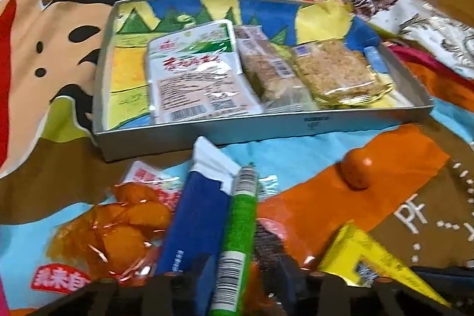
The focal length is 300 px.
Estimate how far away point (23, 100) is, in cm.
22.8
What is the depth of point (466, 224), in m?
0.214
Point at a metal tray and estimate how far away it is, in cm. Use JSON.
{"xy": [264, 136], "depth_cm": 26.0}
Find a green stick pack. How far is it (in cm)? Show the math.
Pixel: (238, 244)
Endpoints: (221, 253), (251, 259)
Apparent size = sqrt((251 - 221)^2 + (259 - 253)^2) = 31 px
Physical size ≈ 1.8 cm
Depth = focal length * physical size / apparent size = 300 * 1.8 / 31 = 17.4 cm
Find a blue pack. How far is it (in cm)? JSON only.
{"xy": [195, 232], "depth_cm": 17.0}
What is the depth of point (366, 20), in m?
0.460
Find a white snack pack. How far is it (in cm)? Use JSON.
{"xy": [195, 73], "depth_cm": 28.7}
